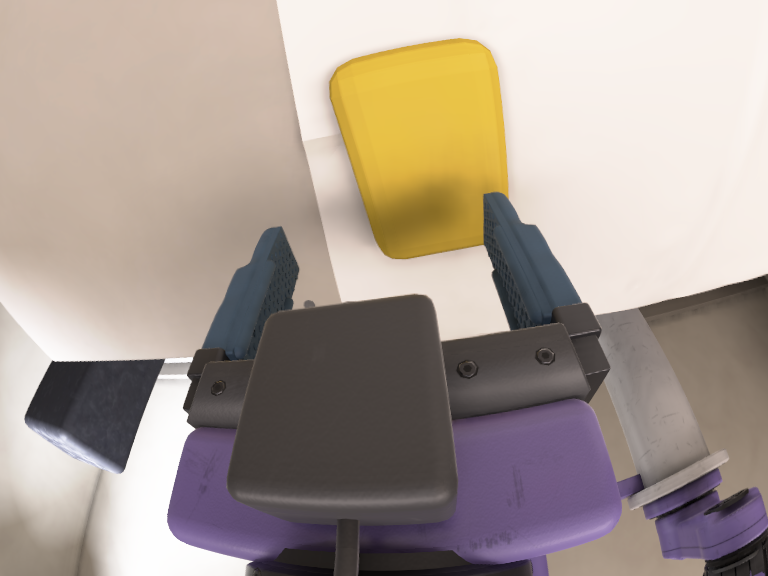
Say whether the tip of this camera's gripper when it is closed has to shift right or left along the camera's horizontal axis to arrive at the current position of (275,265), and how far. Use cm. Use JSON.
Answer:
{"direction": "left", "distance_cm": 4.6}

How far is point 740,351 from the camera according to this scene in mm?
1087

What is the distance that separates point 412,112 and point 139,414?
1490 millimetres

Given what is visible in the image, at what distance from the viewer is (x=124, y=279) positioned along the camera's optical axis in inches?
10.29

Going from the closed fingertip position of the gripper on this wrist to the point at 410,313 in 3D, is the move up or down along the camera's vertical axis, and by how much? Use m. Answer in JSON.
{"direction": "down", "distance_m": 0.031}

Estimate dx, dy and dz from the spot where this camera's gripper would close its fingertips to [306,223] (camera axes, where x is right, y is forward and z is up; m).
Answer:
(-0.055, 0.073, 0.019)

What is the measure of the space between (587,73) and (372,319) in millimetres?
212

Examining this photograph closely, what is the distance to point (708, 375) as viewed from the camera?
109.1 cm

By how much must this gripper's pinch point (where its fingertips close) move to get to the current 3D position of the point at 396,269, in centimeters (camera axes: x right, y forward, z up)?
(0.9, 10.2, -1.2)

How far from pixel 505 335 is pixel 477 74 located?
12.8 centimetres

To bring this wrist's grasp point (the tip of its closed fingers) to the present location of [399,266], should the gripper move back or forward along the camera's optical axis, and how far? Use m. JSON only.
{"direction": "forward", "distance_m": 0.100}

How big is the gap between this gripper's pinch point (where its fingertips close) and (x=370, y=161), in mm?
41

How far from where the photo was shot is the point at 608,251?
0.799 ft

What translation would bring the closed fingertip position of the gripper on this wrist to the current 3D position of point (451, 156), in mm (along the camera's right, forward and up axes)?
(35, 5, 42)

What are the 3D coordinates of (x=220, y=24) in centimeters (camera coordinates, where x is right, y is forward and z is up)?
(-9.3, 13.2, 15.1)

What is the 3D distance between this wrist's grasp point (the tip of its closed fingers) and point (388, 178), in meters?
0.04

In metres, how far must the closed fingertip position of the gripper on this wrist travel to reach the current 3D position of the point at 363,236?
0.08

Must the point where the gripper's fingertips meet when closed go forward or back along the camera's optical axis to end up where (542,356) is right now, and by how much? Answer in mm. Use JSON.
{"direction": "back", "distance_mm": 90}

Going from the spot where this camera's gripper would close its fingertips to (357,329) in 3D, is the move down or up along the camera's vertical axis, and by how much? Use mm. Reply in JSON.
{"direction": "down", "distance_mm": 33}

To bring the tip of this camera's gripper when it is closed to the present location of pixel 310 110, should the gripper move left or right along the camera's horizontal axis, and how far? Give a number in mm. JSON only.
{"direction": "left", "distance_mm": 43}
